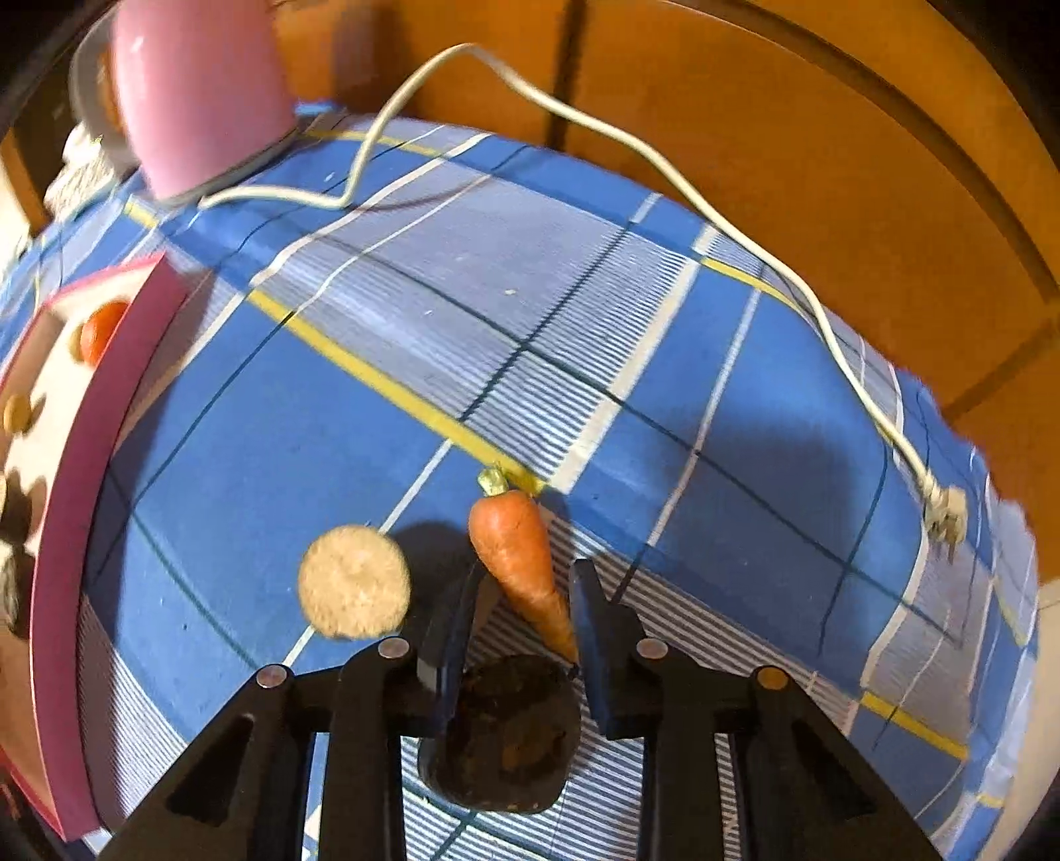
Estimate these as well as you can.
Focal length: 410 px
Q: The carrot at pixel x=505, y=527: how long? Tell me briefly.
A: Around 61 mm long.
Q: closest to cam between the carrot at pixel x=505, y=527 and the small tan round fruit at pixel x=355, y=587? Answer in a sentence.
A: Pretty sure it's the small tan round fruit.
Q: How far is the small tan round fruit at pixel x=355, y=587 located from the carrot at pixel x=505, y=527? Answer in a sentence.
A: That's roughly 46 mm.
Q: Width across the carrot at pixel x=505, y=527, please. Tell me briefly.
A: 18 mm
